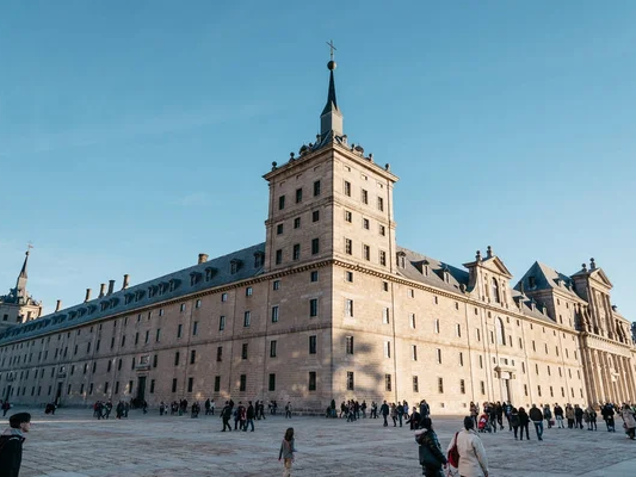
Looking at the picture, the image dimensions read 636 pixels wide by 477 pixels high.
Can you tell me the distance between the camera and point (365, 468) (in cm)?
1232

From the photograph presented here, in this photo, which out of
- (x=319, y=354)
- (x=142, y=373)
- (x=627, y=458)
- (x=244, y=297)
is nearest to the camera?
(x=627, y=458)

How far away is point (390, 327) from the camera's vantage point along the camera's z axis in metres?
42.2

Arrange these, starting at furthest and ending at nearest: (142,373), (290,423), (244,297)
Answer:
(142,373) → (244,297) → (290,423)

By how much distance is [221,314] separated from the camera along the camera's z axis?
1892 inches

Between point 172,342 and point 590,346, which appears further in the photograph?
point 590,346

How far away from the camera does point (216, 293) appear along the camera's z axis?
49.6 meters

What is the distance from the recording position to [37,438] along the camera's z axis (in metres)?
20.0

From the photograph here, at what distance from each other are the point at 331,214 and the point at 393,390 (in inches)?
636

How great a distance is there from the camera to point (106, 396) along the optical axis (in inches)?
2383

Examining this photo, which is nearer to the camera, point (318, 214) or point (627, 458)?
point (627, 458)

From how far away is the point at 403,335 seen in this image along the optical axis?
43487 millimetres

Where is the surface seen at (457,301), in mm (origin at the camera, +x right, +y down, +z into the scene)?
(15983, 7159, 53118)

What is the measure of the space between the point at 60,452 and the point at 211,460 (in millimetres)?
5725

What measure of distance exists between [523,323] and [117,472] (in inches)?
2434

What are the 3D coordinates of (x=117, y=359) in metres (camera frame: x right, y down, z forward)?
(-25.99, 15.71, 61.48)

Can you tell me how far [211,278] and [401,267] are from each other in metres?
22.0

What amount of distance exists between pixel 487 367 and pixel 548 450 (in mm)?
39074

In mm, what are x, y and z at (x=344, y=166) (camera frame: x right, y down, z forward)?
(2440, -6672, 43168)

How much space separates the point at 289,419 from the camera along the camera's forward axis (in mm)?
33350

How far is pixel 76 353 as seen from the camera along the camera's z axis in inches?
2810

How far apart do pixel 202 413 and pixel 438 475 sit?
41547 millimetres

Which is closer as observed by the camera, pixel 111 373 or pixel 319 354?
pixel 319 354
